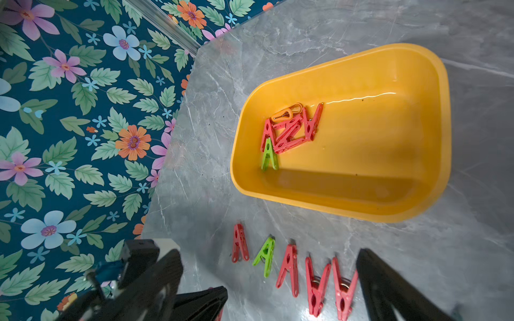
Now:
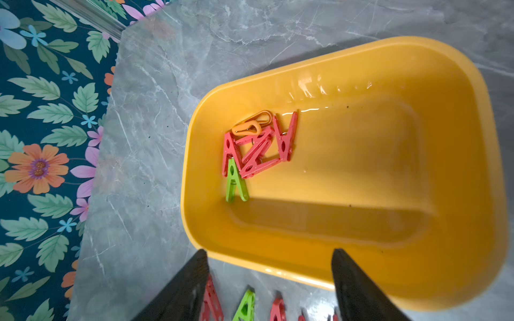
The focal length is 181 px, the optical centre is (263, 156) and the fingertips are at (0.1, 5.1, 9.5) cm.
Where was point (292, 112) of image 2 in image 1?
[318, 104]
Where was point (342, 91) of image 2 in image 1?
[357, 87]
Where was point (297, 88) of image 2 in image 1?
[322, 84]
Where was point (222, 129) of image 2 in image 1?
[264, 117]
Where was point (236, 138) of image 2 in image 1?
[274, 123]
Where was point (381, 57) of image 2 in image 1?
[384, 59]
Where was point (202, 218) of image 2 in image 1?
[244, 177]
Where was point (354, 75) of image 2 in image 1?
[366, 74]
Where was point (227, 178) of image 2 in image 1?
[264, 152]
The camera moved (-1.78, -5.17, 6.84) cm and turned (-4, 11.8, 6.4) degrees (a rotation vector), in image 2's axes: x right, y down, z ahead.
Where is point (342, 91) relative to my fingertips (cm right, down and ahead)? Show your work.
In image 1: (357, 87)
Lens distortion: small
Corrected for the turn = (357, 87) rotated by (4, -11.8, -6.4) degrees = (307, 70)
Shift in x = 307 - 342 = -35 px
Pixels from centre = 307 - 263 = 44 px
Depth = (focal length * move right - pixels from centre * move ahead) / shift = (181 * (-1.78) - 44 * 6.84) / (-35) = (-322.18 - 300.96) / (-35) = -623.14 / (-35) = 17.8 cm
Right of the camera ≈ 7.7 cm
Down from the camera ≈ -6.0 cm
Offset = (right, down, depth) - fingertips = (7.7, -6.0, 17.8) - (0.1, 5.1, 9.5) = (7.6, -11.1, 8.3) cm
If I closed now, would that point be between the fingertips? no
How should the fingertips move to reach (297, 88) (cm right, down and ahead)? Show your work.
In image 1: (322, 84)
Lens distortion: small
Corrected for the turn = (322, 84) rotated by (4, -11.8, -6.4) degrees = (275, 68)
Shift in x = 275 - 297 = -22 px
Pixels from centre = 275 - 263 = 12 px
Depth = (focal length * move right - pixels from centre * move ahead) / shift = (181 * (-1.78) - 12 * 6.84) / (-22) = (-322.18 - 82.08) / (-22) = -404.26 / (-22) = 18.4 cm
Right of the camera ≈ 3.4 cm
Down from the camera ≈ -6.5 cm
Offset = (right, down, depth) - fingertips = (3.4, -6.5, 18.4) - (0.1, 5.1, 9.5) = (3.3, -11.6, 8.9) cm
If I closed now, would that point be between the fingertips? no
